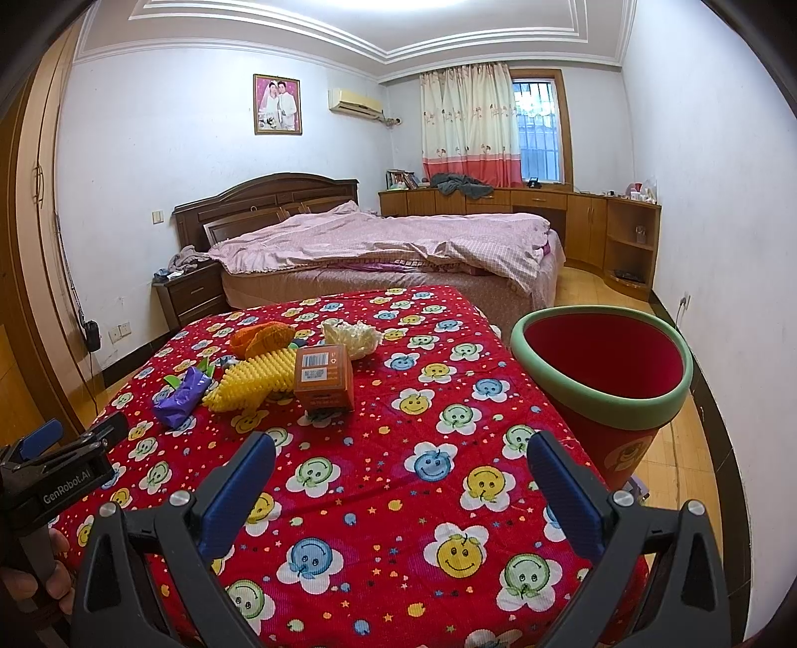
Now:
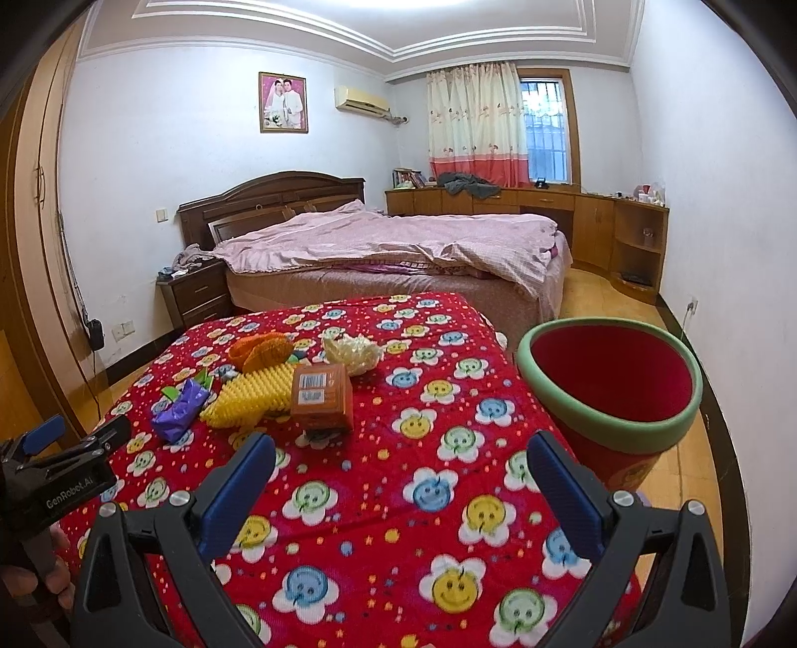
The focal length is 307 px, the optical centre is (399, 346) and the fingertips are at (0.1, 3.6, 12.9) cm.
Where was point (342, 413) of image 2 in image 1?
[344, 389]
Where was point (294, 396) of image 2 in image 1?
[297, 375]
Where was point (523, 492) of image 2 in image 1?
[521, 461]
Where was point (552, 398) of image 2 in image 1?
[546, 378]
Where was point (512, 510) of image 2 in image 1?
[512, 478]
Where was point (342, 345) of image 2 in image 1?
[342, 330]
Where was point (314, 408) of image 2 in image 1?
[316, 386]
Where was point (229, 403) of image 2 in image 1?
[233, 384]
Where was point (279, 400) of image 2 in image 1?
[282, 381]
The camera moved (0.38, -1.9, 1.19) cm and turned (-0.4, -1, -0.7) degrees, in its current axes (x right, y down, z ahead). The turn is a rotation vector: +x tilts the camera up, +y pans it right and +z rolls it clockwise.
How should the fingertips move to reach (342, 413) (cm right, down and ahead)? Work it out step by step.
In image 1: (344, 389)
Lens distortion: small
With the camera's turn undone = (344, 389) rotated by (0.4, 1, 0.7) degrees = (349, 386)
Parallax in y = 386 − 413 = -27 px
Pixels from centre = 386 − 346 = 40 px
Depth = (focal length × move down − pixels from centre × move ahead) / parallax = (307 × (-1.9) − 40 × 1.19) / (-27) = (-583.3 − 47.6) / (-27) = -630.9 / (-27) = 23.4 cm
Right of the camera ≈ -4.5 cm
Down from the camera ≈ 5.2 cm
From the fingertips = (right, down, depth) − fingertips = (-4.5, 5.2, 23.4) − (0.1, 3.6, 12.9) = (-4.6, 1.6, 10.5) cm
Between the fingers? no
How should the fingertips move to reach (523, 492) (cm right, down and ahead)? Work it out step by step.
In image 1: (521, 461)
Lens distortion: too large to triangulate
Depth ≈ 18.6 cm
Right of the camera ≈ 8.8 cm
Down from the camera ≈ 10.3 cm
From the fingertips = (right, down, depth) − fingertips = (8.8, 10.3, 18.6) − (0.1, 3.6, 12.9) = (8.7, 6.7, 5.7) cm
Between the fingers? no
